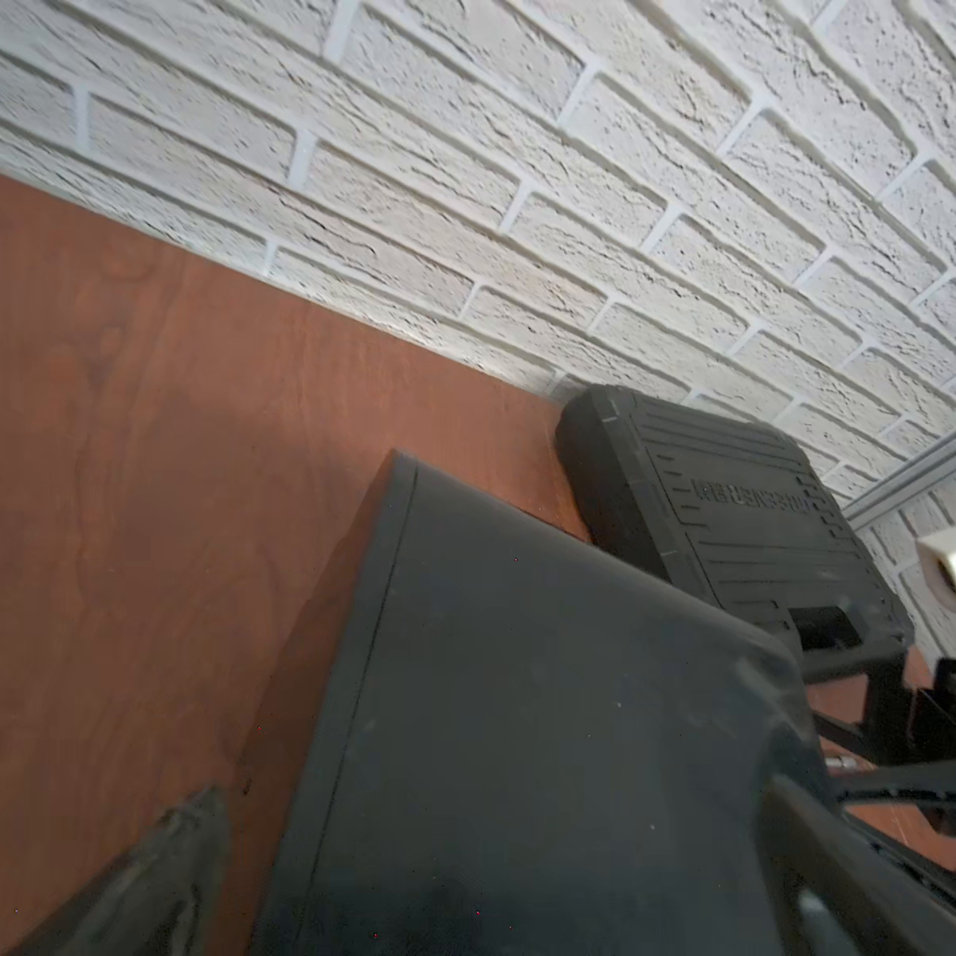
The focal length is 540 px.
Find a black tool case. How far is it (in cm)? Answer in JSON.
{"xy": [702, 495], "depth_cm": 48.5}
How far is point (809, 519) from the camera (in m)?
0.570
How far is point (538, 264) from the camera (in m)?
0.509
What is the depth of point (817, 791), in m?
0.195
